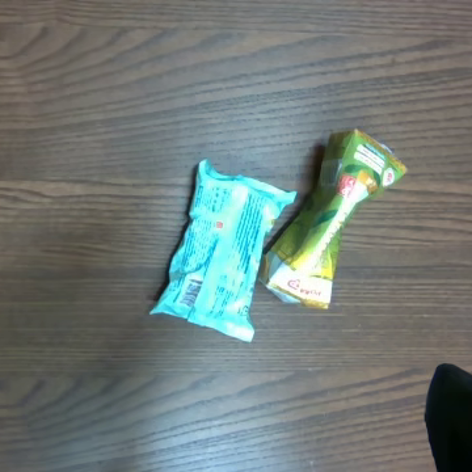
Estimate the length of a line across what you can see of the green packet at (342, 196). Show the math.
Real span ≈ 13.2 cm
Endpoints: (283, 301), (375, 140)
Span in pixels = sqrt((375 - 283)^2 + (301 - 140)^2) = 185 px
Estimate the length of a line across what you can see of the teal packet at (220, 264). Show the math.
Real span ≈ 12.0 cm
Endpoints: (201, 324), (249, 178)
Span in pixels = sqrt((249 - 201)^2 + (324 - 178)^2) = 154 px
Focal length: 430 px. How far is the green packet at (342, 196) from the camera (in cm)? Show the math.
Distance = focal length * real span / span in pixels = 430 * 13.2 / 185 = 30.7 cm
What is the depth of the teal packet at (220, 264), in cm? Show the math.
Distance = focal length * real span / span in pixels = 430 * 12.0 / 154 = 33.5 cm
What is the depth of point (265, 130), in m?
0.353
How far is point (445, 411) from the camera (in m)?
0.082
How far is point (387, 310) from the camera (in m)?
0.368
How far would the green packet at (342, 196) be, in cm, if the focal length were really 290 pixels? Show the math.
Distance = focal length * real span / span in pixels = 290 * 13.2 / 185 = 20.7 cm
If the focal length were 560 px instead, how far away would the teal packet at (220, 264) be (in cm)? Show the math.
Distance = focal length * real span / span in pixels = 560 * 12.0 / 154 = 43.6 cm
